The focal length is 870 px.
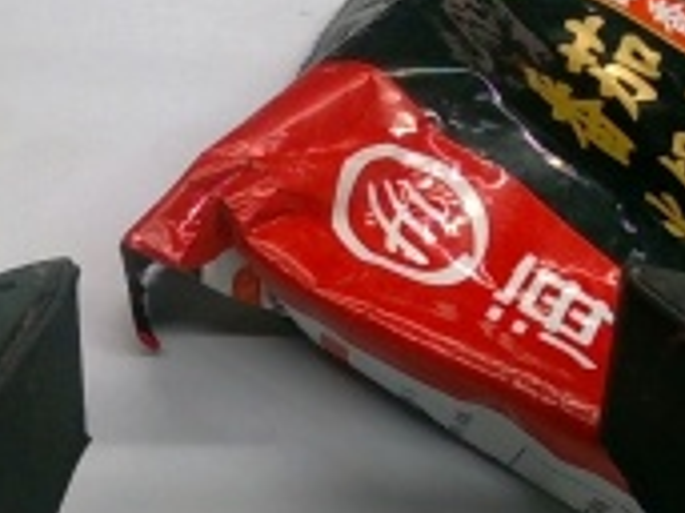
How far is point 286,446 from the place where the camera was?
0.445 ft

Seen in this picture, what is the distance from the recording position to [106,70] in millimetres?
198

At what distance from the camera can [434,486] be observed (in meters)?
0.136

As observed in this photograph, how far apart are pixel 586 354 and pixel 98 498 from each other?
74 millimetres

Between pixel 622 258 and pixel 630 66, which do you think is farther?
pixel 630 66

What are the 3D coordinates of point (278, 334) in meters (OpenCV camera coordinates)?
(-0.011, 0.014, 0.151)

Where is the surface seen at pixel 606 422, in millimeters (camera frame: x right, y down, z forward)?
(30, 19, 103)

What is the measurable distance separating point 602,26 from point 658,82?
0.056 feet

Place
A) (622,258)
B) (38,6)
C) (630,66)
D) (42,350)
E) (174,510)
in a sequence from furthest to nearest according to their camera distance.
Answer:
(38,6) → (630,66) → (622,258) → (174,510) → (42,350)

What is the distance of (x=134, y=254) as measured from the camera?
12.3 cm

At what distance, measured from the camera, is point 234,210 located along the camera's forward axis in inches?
4.86

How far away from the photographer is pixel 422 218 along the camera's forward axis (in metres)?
0.138

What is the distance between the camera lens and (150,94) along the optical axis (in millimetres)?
194

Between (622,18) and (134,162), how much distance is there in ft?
0.356

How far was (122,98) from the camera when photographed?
0.191 meters

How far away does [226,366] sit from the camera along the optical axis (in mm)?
144

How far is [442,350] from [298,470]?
30mm

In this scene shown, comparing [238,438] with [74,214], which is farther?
[74,214]

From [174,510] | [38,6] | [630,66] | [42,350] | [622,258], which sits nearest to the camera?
[42,350]

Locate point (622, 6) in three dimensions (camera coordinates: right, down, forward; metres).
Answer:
(0.060, -0.054, 0.196)
